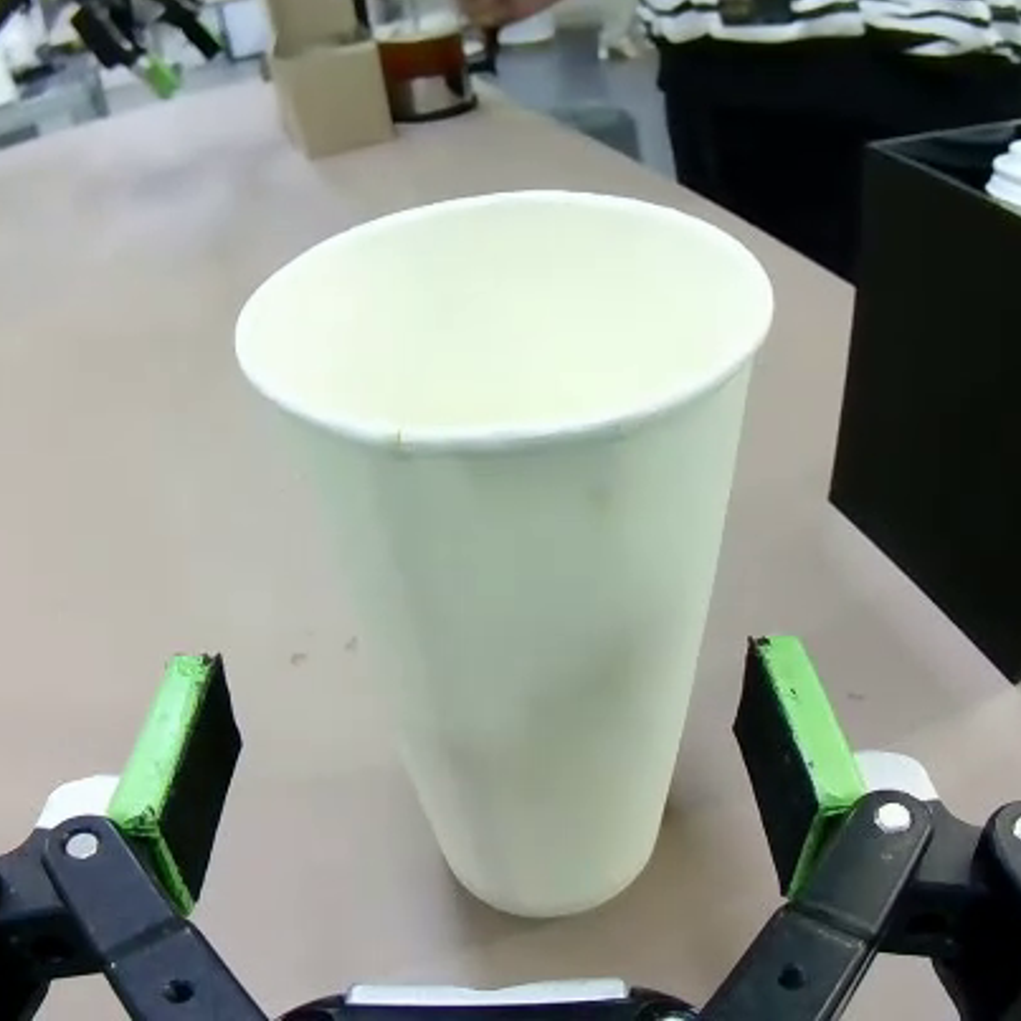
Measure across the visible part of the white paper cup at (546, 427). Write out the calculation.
Actual span ≈ 12.6 cm
Edges: (453, 200), (678, 749)
Span in pixels = √((678 - 453)² + (749 - 200)²) = 593 px
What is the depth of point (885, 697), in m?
0.255
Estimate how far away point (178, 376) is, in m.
0.483
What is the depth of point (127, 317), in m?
0.559
